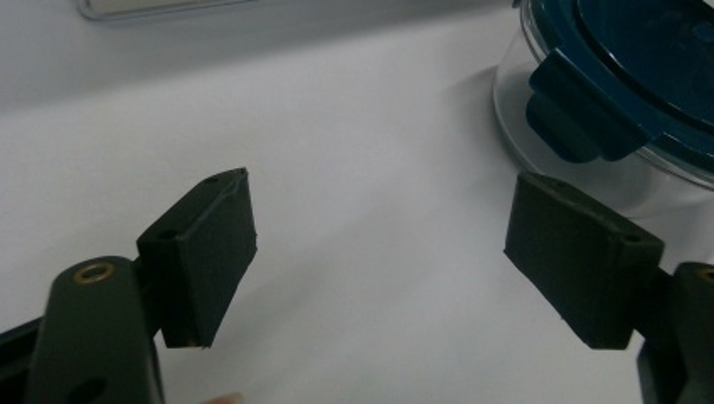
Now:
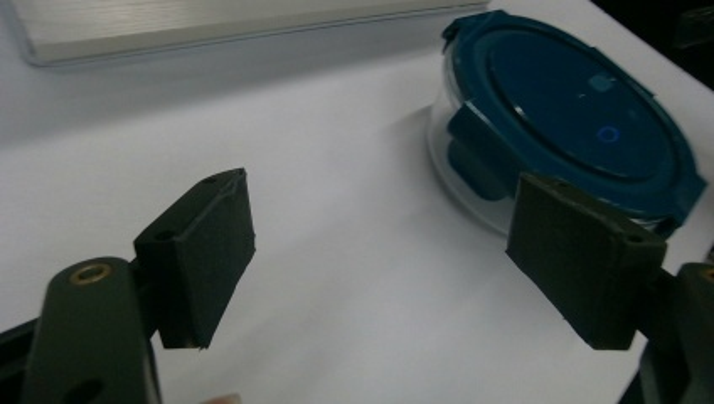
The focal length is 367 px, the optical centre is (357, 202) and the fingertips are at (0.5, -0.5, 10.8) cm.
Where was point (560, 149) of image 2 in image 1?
[662, 100]
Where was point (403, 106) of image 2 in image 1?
[464, 67]
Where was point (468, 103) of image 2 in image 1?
[558, 50]
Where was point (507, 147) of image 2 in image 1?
[602, 98]
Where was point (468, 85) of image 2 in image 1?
[556, 30]
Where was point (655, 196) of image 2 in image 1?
out of view
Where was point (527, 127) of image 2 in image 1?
[622, 75]
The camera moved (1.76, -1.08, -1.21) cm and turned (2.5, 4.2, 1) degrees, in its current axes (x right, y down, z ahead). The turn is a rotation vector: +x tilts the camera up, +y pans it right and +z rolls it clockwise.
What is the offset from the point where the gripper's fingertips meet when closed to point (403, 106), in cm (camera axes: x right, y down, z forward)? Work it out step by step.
In image 1: (464, 67)
Lens distortion: small
Corrected for the turn = (464, 67) rotated by (-2.5, -4.2, -1) degrees = (432, 86)
Disparity in x = 432 − 403 = 29 px
Pixels from centre = 432 − 357 = 75 px
Depth = (focal length × move right − pixels from centre × move ahead) ÷ disparity = (367 × 1.76 − 75 × (-1.21)) ÷ 29 = (645.92 − (-90.75)) ÷ 29 = 736.67 ÷ 29 = 25.4 cm
Right of the camera = (x − centre x) × depth ÷ focal length = (403 − 357) × 25.4 ÷ 367 = 3.2 cm
Down from the camera = (y − centre y) × depth ÷ focal length = (106 − 202) × 25.4 ÷ 367 = -6.6 cm
From the fingertips = (right, down, depth) − fingertips = (3.2, -6.6, 25.4) − (0.5, -0.5, 10.8) = (2.7, -6.1, 14.6) cm
If I closed now, would that point be between the fingertips? no
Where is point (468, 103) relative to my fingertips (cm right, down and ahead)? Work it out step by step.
In image 1: (558, 50)
Lens distortion: small
Corrected for the turn = (558, 50) rotated by (-2.5, -4.2, -1) degrees = (519, 70)
Disparity in x = 519 − 468 = 51 px
Pixels from centre = 519 − 357 = 162 px
Depth = (focal length × move right − pixels from centre × move ahead) ÷ disparity = (367 × 1.76 − 162 × (-1.21)) ÷ 51 = (645.92 − (-196.02)) ÷ 51 = 841.94 ÷ 51 = 16.5 cm
Right of the camera = (x − centre x) × depth ÷ focal length = (468 − 357) × 16.5 ÷ 367 = 5.0 cm
Down from the camera = (y − centre y) × depth ÷ focal length = (103 − 202) × 16.5 ÷ 367 = -4.5 cm
From the fingertips = (right, down, depth) − fingertips = (5.0, -4.5, 16.5) − (0.5, -0.5, 10.8) = (4.5, -4.0, 5.7) cm
If I closed now, would that point be between the fingertips? no
